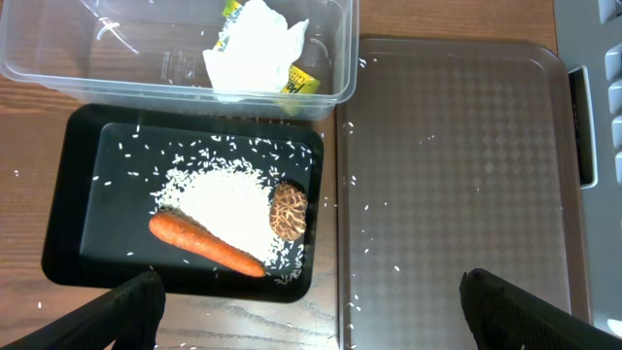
**If we only count the gripper's forward direction, how far is the black tray at [100, 215] from the fingertips (millimetres)?**
227 mm

**Left of the end effector or right of it, where's the black tray at [100, 215]?**
left

**Along the line the hand is pointing, how far ahead of the fingertips does the white tissue at [247, 68] lie (millimetres)?**
285 mm

**Tell me if the tool tip is pointed at the white tissue at [247, 68] with no more than 40 mm of miss.**
no

